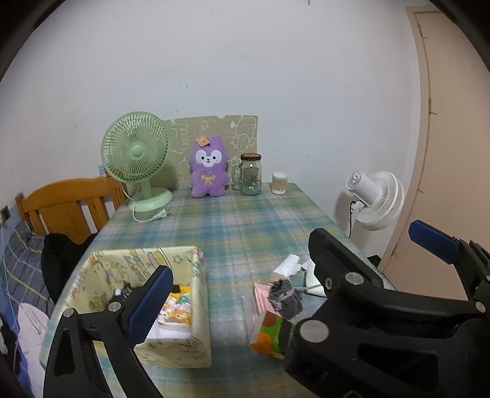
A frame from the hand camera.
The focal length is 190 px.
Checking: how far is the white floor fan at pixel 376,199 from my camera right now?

68 centimetres.

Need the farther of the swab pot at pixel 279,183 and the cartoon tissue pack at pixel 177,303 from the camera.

The swab pot.

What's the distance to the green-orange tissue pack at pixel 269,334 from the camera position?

20 centimetres.

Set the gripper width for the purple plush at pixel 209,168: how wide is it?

13 centimetres.

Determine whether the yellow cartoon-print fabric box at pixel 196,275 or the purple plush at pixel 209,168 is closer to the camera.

The yellow cartoon-print fabric box.

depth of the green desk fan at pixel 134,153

43 centimetres.

